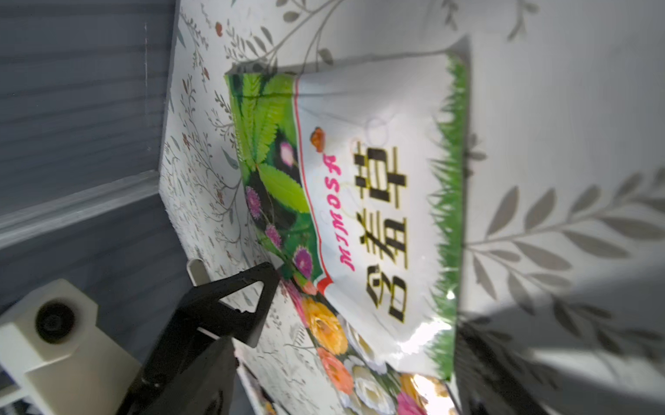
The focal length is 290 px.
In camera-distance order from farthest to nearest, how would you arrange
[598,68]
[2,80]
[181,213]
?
[181,213] → [2,80] → [598,68]

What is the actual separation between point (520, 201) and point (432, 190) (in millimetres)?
22

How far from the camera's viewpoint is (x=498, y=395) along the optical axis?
7.1 centimetres

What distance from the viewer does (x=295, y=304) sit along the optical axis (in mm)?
212

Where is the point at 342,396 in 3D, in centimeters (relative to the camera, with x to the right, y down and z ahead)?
(0.8, 12.0, 20.7)

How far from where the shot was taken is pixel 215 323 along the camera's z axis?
0.23 metres

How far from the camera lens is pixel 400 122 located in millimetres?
79

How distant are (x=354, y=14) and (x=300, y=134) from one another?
50mm

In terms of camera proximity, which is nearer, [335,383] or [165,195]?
[335,383]

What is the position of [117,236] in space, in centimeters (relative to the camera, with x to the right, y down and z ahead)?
(-50.5, 6.2, 72.4)

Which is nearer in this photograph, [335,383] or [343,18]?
[343,18]

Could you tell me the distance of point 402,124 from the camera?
3.10 inches

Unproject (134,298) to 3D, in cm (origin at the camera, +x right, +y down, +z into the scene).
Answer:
(-46.5, 19.7, 73.0)

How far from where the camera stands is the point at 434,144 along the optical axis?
0.07 m

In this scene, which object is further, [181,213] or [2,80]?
[181,213]

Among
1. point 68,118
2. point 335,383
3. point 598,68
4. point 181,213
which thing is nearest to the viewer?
point 598,68

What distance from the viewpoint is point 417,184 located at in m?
0.08

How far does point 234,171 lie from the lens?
0.706 ft

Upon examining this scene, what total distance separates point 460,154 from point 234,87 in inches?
5.00

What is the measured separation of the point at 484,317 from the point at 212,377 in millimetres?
78

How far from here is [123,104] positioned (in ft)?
1.22

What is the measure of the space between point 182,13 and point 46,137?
328 mm

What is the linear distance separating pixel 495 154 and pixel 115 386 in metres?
0.22
